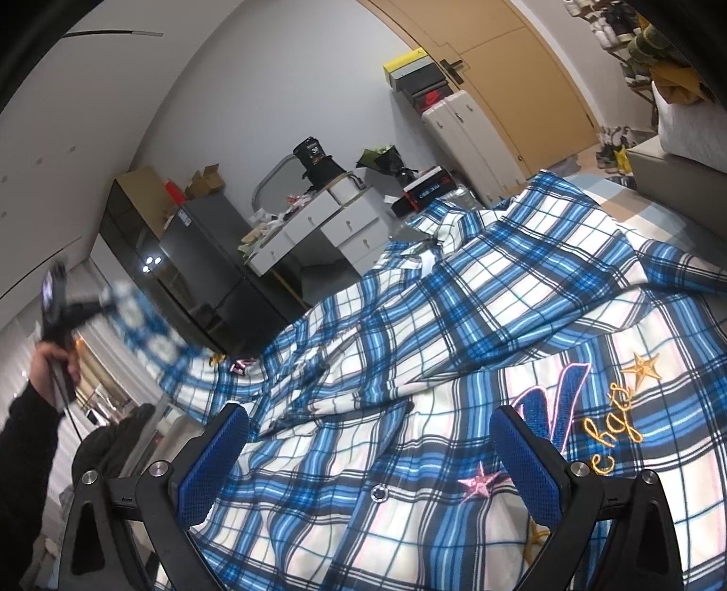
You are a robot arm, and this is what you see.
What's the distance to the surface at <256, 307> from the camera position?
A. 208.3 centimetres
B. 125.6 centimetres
A.
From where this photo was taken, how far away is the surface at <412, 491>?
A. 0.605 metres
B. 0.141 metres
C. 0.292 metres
B.
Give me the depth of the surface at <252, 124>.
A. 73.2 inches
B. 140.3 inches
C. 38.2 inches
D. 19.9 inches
A.
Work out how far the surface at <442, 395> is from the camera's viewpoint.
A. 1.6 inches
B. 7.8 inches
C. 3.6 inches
B.
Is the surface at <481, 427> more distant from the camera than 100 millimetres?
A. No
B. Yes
B.
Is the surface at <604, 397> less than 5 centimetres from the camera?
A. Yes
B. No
B.
